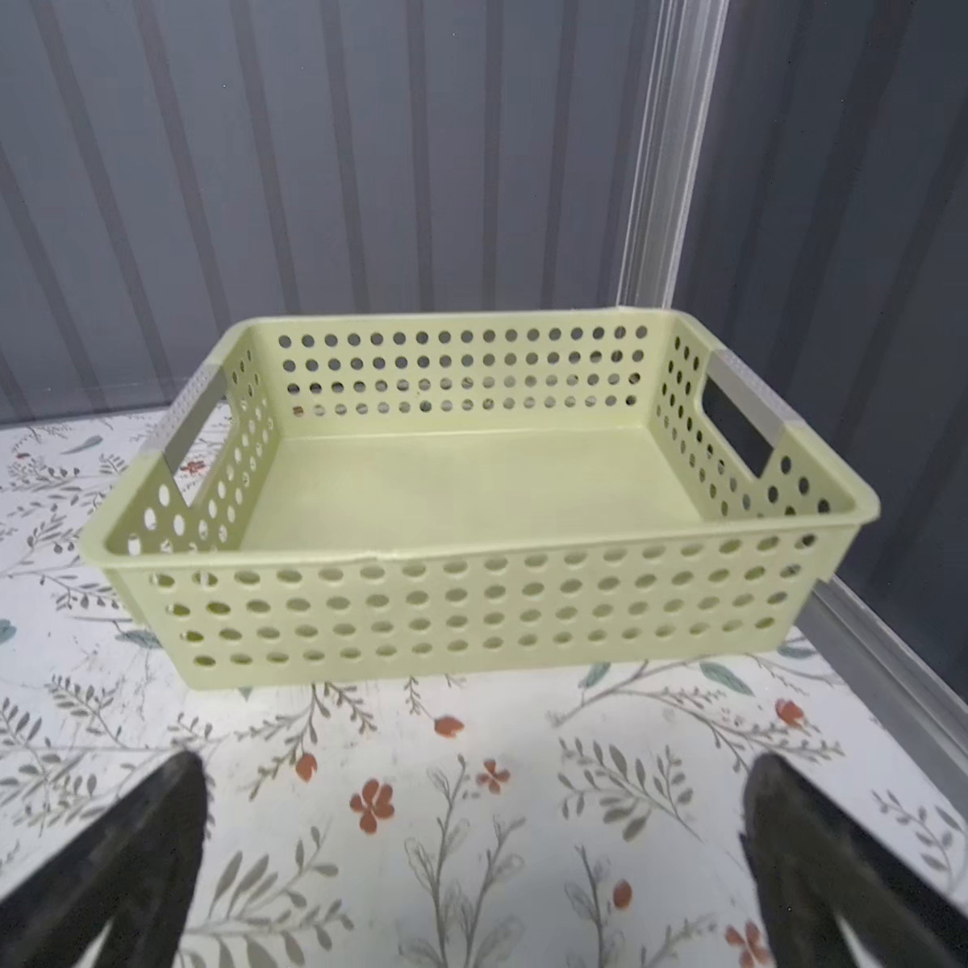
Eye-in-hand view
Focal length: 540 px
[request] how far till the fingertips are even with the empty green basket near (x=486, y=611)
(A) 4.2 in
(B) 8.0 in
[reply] (A)
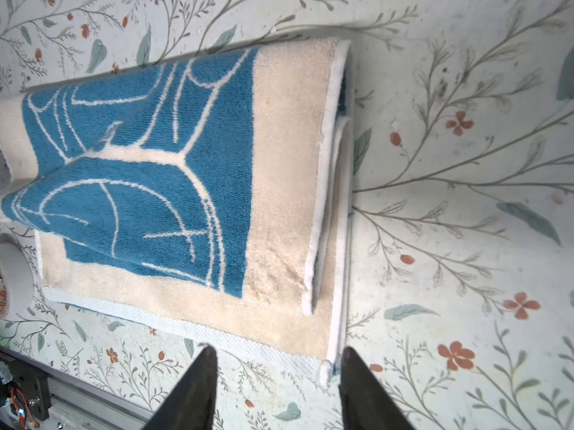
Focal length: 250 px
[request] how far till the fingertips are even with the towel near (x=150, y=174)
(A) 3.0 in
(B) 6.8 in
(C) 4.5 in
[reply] (C)
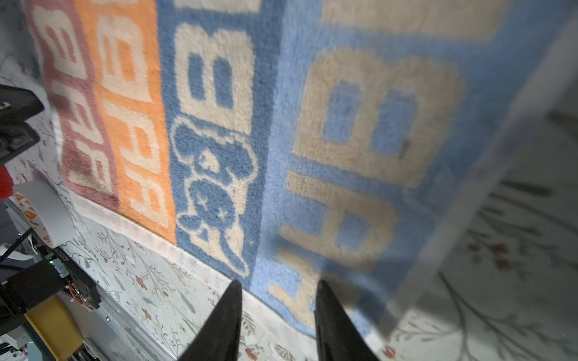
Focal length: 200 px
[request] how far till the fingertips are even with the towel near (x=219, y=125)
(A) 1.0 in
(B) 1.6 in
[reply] (A)
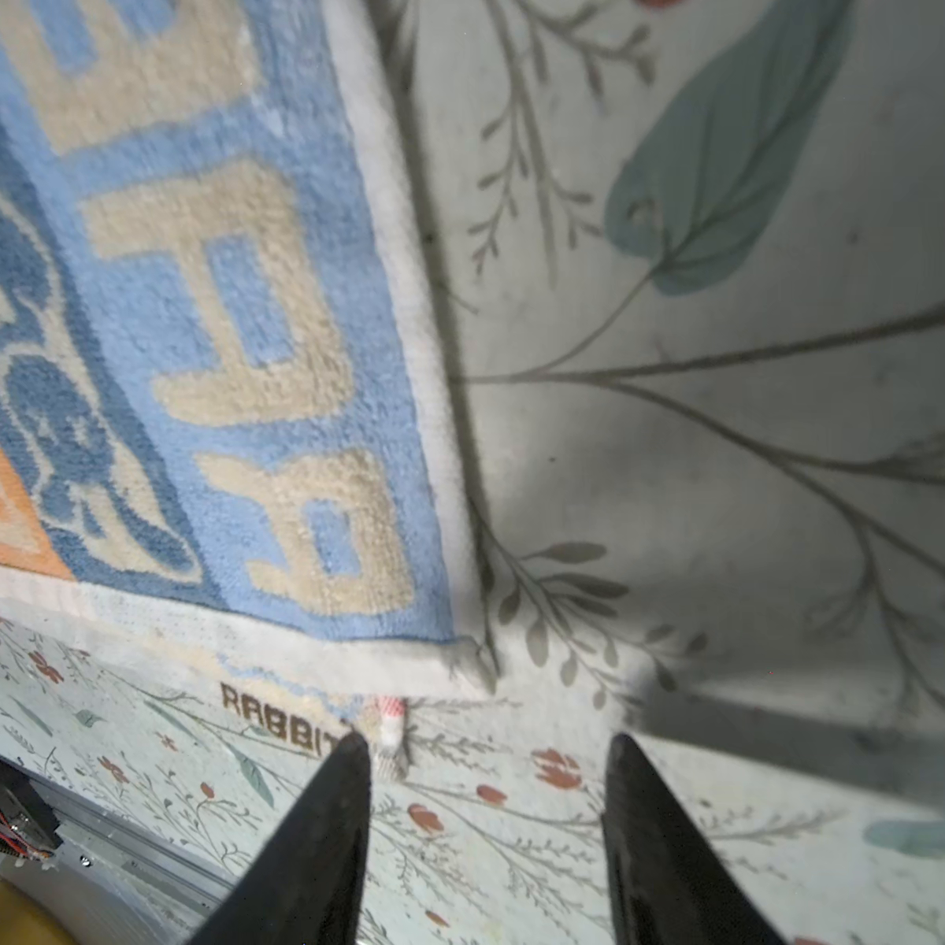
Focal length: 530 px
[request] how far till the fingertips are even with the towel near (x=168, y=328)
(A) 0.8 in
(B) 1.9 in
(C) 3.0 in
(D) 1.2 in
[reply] (D)
